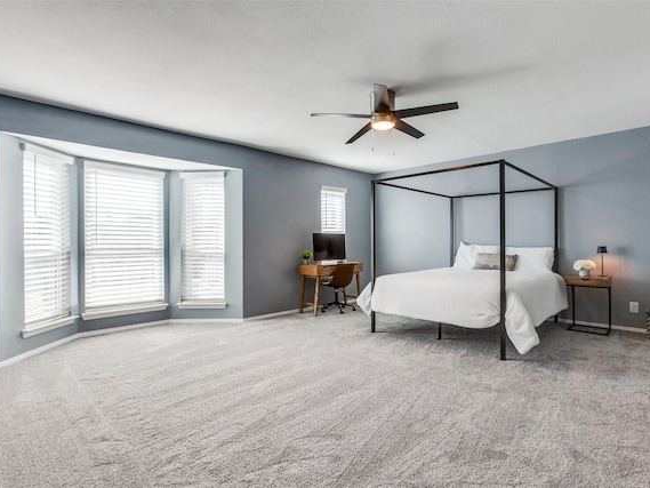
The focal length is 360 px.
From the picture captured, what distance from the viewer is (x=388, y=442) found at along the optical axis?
1993mm

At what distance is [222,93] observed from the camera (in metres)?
3.38

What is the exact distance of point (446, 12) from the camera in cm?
212

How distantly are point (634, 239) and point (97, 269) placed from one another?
6.61 m

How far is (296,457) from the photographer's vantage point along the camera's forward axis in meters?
1.88

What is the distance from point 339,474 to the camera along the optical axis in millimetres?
1729

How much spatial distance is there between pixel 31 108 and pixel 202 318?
10.0 feet

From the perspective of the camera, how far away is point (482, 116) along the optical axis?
3861 mm

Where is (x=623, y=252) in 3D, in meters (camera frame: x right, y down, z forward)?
(3.70, 0.10, 4.34)

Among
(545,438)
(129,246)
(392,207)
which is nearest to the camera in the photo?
(545,438)

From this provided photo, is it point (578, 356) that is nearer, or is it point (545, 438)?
point (545, 438)

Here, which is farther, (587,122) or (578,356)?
(587,122)

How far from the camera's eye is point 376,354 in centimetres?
354

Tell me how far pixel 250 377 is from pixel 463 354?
6.59ft

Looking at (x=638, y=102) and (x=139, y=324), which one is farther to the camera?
(x=139, y=324)

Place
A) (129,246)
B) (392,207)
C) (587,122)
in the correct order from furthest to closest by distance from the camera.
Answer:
(392,207) → (129,246) → (587,122)

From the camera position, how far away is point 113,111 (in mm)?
3881

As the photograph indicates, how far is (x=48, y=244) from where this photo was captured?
4.08m

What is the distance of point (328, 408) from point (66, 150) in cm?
399

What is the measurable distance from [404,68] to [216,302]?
3.92 m

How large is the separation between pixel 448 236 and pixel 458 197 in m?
0.67

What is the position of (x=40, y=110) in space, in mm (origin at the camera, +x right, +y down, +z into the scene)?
(-2746, -1295, 3656)

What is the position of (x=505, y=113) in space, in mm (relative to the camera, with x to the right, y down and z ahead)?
(1930, -1389, 3790)
